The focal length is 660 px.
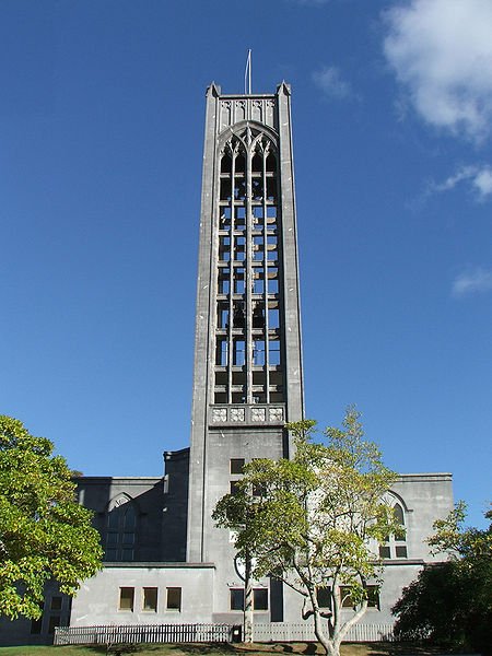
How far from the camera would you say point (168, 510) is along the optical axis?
171 ft

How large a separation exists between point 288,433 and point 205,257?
16.0 m

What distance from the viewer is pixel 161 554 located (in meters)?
51.0

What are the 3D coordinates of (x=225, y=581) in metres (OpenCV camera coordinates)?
(-1.31, 16.38, 42.84)

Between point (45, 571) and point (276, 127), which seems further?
point (276, 127)

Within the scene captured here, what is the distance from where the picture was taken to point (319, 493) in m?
37.9

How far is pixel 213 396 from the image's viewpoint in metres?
48.9

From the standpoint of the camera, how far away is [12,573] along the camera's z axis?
2725cm

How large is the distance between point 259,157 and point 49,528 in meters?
39.0

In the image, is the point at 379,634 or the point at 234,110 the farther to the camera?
the point at 234,110

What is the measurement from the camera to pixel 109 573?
133 feet

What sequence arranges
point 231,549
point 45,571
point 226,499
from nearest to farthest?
point 45,571, point 226,499, point 231,549

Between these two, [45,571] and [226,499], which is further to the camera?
[226,499]

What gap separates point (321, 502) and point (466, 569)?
26.3 feet

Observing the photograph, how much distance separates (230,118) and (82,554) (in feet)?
139

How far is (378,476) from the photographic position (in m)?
34.2

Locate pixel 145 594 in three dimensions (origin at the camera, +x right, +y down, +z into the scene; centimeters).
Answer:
(-609, 1620, 4028)

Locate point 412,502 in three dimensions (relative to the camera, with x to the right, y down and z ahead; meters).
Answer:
(13.35, 13.96, 53.00)

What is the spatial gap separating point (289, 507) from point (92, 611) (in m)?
15.5

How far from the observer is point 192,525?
44.1 meters

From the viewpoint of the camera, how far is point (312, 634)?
38500 mm

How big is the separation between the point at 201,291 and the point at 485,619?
30.1 m

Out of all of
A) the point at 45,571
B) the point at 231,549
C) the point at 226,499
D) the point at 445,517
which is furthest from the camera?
the point at 445,517
